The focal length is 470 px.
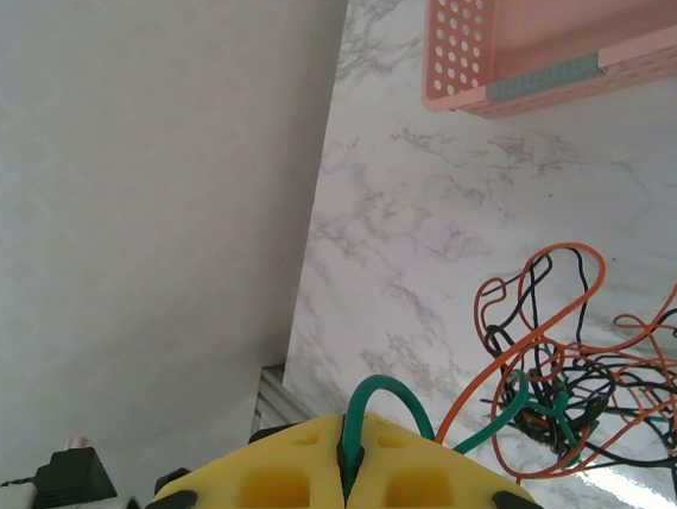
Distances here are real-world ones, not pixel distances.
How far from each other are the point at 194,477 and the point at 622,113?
385mm

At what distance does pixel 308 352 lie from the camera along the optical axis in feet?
2.159

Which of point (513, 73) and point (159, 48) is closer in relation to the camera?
point (513, 73)

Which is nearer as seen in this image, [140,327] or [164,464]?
[140,327]

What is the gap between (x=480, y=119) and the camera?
1.469 ft

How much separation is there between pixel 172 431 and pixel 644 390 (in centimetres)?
60.4

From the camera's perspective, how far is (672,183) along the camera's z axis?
1.032 ft

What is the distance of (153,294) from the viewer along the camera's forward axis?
0.625 m

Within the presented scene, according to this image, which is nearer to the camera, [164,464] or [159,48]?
[159,48]

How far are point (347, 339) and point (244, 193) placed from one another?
0.258 m

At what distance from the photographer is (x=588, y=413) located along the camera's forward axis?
33.7cm

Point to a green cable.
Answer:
(379,381)

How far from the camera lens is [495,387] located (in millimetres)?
413

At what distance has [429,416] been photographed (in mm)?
471

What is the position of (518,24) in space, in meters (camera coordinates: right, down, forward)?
(0.161, -0.205, 0.416)

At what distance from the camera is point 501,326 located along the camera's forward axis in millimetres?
412

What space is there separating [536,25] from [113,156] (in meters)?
0.476

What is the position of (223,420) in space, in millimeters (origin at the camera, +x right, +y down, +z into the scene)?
(-180, 260, 732)
